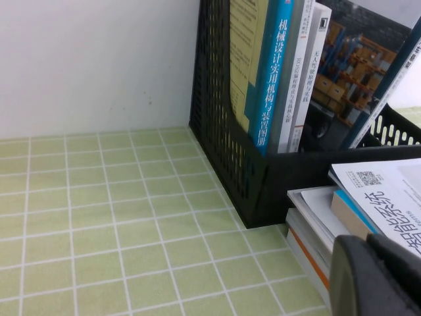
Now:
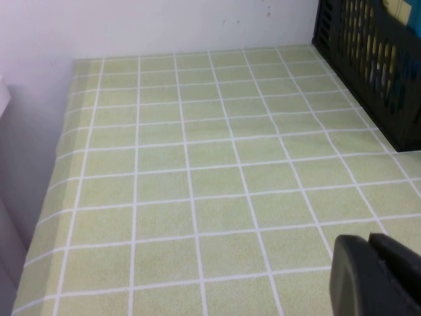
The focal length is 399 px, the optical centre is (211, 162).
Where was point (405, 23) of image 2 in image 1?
[246, 131]
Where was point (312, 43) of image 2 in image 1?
[189, 125]
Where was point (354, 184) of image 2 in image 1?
[211, 260]
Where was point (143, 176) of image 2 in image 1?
[30, 267]
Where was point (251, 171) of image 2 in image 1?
[129, 255]
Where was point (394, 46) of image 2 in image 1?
[240, 146]
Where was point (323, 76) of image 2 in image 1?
[196, 157]
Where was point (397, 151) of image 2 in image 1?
[246, 228]
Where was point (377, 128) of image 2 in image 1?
[233, 207]
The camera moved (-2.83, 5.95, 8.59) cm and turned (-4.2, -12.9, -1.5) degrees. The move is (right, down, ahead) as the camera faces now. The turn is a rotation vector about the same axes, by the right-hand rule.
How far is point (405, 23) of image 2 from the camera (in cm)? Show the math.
Same point in image 1: (246, 131)
Lens distortion: small
Without the rotation = (246, 131) rotated by (4.2, 12.9, 1.5) degrees = (342, 101)
Parallax in y = 101 − 23 = 78 px
Pixels from centre = 101 − 162 = -61 px
Depth = (focal length × move down − pixels from centre × move ahead) ÷ parallax = (399 × 5.95 − (-61) × 8.59) ÷ 78 = (2374.05 − (-523.99)) ÷ 78 = 2898.04 ÷ 78 = 37.2 cm
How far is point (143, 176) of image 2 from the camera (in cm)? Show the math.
Same point in image 1: (30, 267)
Lens distortion: small
Without the rotation = (30, 267) rotated by (4.2, 12.9, 1.5) degrees = (130, 227)
Parallax in y = 227 − 176 = 51 px
Pixels from centre = 227 − 162 = 65 px
Depth = (focal length × move down − pixels from centre × move ahead) ÷ parallax = (399 × 5.95 − 65 × 8.59) ÷ 51 = (2374.05 − 558.35) ÷ 51 = 1815.7 ÷ 51 = 35.6 cm
